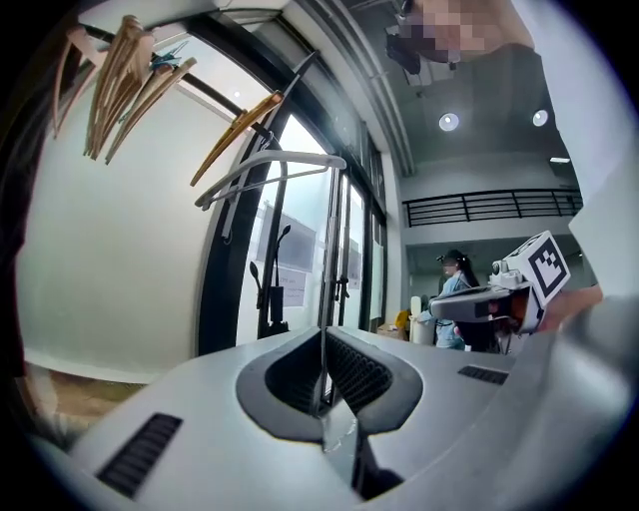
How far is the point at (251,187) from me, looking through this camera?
0.322 m.
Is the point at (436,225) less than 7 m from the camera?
Yep.
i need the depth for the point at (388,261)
2.537 m.
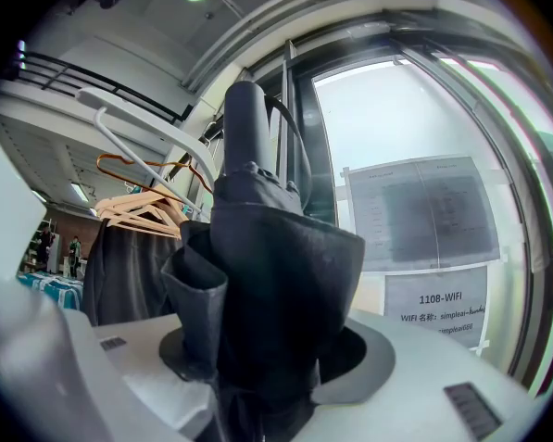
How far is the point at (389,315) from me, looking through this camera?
0.240 m.
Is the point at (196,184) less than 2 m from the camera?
Yep.
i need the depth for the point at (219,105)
1.389 m.
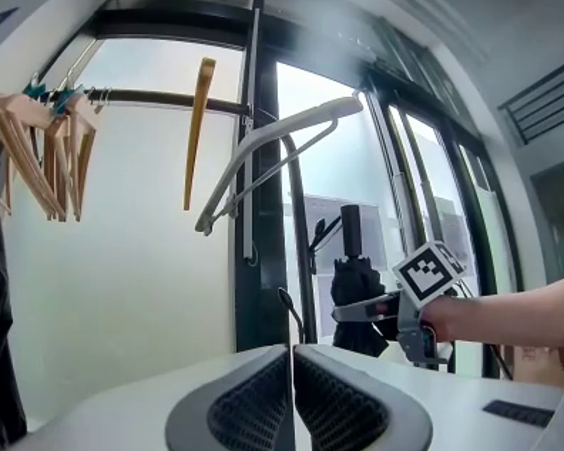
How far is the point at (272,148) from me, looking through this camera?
0.825 m.
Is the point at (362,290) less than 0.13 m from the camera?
Nope.
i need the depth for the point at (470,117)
1.949 m.
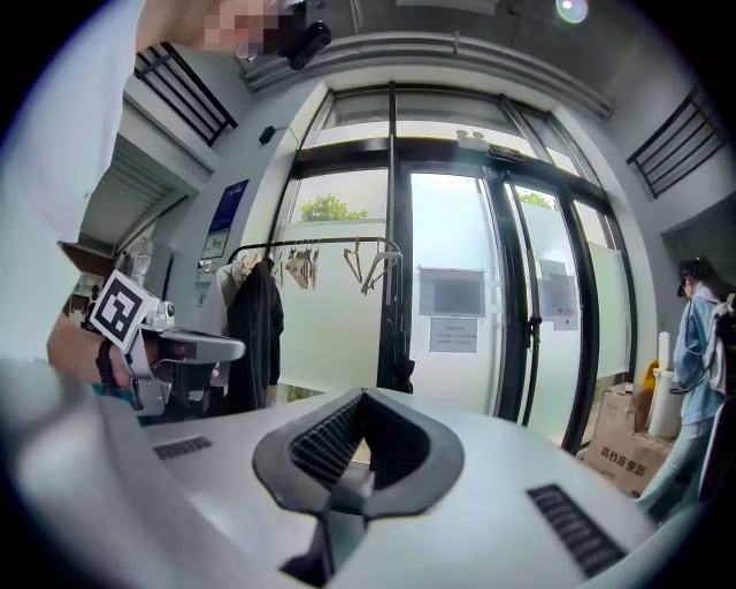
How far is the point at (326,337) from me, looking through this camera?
1.099 m.
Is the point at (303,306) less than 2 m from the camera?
Yep.
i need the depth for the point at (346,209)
1.274 m.
